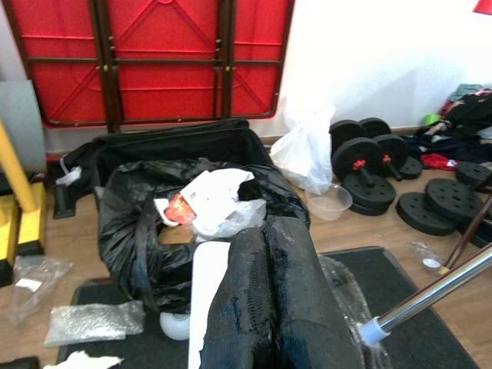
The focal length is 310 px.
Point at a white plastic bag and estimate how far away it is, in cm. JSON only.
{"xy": [301, 153], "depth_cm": 125.2}
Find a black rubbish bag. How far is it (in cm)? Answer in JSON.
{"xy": [151, 270], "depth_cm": 65.9}
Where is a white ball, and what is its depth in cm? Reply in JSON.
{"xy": [174, 324], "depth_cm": 72.0}
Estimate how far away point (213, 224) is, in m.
0.813
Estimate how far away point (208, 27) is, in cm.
103.9
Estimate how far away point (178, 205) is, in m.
0.870
